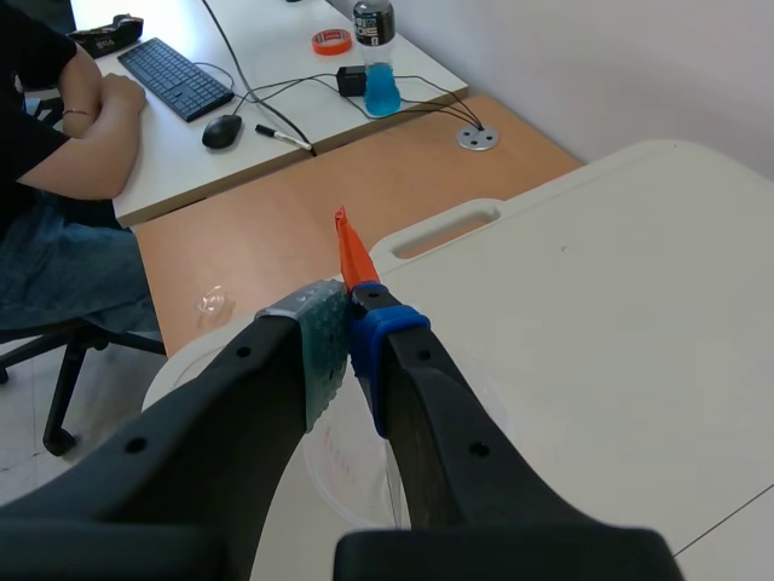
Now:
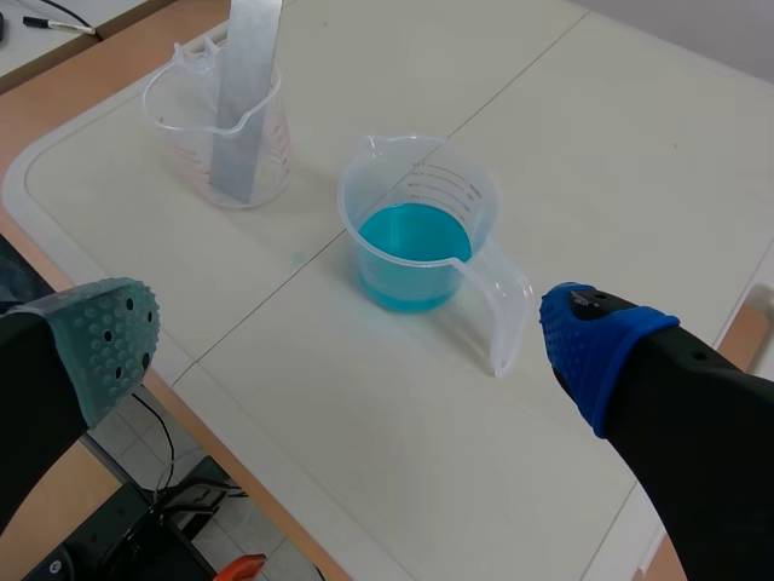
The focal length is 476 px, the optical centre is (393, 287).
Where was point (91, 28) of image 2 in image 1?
[308, 144]
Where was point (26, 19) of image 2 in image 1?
[258, 127]
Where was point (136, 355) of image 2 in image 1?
on the gripper
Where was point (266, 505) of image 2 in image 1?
out of view
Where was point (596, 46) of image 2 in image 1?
out of view
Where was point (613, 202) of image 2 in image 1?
out of view
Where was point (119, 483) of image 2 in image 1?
out of view
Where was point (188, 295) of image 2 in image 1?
out of view
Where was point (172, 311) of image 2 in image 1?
out of view
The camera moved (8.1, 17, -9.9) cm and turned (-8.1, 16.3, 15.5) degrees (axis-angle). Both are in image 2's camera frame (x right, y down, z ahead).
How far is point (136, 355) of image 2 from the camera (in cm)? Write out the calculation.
Match in image 1: it moves with the camera, so can't triangulate
Depth ~ 10.3 cm
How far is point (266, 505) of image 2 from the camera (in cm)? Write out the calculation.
Match in image 1: out of view, so can't triangulate
Depth ~ 27.4 cm
